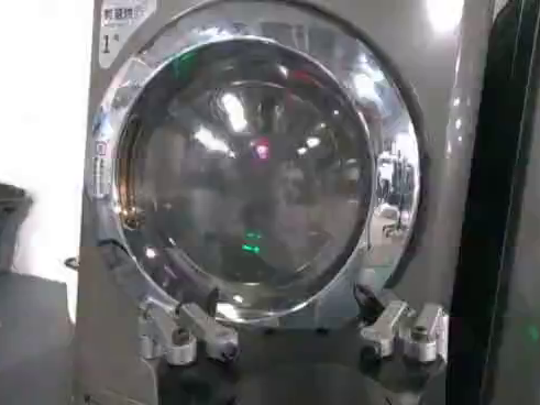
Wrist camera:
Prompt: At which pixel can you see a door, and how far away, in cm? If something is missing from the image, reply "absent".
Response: (x=248, y=165), 68.0 cm

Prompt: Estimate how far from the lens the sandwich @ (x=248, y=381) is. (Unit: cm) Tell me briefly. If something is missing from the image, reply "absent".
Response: absent

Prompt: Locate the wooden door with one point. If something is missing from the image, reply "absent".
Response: absent

